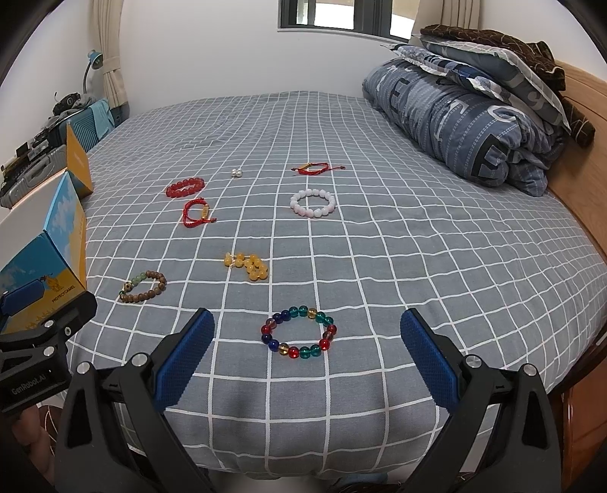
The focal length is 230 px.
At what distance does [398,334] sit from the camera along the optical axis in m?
0.205

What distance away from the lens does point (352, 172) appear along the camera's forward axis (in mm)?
467

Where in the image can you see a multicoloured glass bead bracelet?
(299, 333)

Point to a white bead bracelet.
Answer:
(313, 203)

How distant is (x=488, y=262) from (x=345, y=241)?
0.222 meters

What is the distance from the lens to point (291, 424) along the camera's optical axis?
0.140 meters

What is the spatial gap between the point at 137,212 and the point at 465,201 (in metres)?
0.627

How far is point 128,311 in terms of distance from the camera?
197mm

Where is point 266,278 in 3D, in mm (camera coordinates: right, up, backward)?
(-48, -35, -254)

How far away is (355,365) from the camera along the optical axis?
0.180m

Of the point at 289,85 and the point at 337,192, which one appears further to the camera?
the point at 289,85

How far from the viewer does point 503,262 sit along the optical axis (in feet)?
0.884

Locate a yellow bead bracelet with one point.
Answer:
(247,266)

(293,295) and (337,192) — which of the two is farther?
(337,192)

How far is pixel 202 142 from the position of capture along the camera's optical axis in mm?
633

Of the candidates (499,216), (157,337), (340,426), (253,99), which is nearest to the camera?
(340,426)

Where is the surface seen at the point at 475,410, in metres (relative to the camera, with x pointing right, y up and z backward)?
(0.047, -0.046, -0.041)

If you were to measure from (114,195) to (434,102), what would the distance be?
88.1cm

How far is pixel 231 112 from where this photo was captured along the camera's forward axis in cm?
87.9

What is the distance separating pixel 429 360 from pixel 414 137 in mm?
823
